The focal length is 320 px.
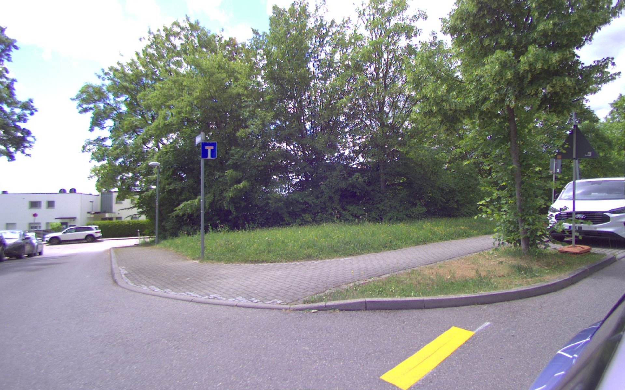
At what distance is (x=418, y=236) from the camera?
32.4ft

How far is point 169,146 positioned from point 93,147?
331 inches

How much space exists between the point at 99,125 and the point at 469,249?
23938 mm

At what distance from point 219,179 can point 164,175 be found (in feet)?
10.5

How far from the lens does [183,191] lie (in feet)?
53.9

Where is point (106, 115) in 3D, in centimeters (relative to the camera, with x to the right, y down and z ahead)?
(-1281, -466, 2051)

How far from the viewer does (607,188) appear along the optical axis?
1041 centimetres

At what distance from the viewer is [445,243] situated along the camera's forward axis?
9190 mm

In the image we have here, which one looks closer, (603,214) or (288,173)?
(603,214)

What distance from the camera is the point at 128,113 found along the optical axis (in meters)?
21.0

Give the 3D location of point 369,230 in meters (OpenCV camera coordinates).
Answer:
(1.92, 1.19, 10.07)

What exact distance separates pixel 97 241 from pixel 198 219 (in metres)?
22.0

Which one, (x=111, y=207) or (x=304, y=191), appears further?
(x=111, y=207)

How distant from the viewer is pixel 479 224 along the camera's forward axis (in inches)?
496

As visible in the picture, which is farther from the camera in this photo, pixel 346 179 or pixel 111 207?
pixel 111 207

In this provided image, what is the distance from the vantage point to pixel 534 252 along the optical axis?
688 cm

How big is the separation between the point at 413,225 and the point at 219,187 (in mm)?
9417

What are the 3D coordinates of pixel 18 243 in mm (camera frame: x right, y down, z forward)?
(-13654, 2382, 15238)

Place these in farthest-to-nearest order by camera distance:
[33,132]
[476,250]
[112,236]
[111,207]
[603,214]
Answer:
1. [111,207]
2. [112,236]
3. [33,132]
4. [603,214]
5. [476,250]

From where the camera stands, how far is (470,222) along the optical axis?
43.2 ft

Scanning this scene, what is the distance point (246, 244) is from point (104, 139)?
18.8 m

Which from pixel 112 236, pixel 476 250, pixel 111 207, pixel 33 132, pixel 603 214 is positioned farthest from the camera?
pixel 111 207

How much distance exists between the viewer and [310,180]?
68.9ft
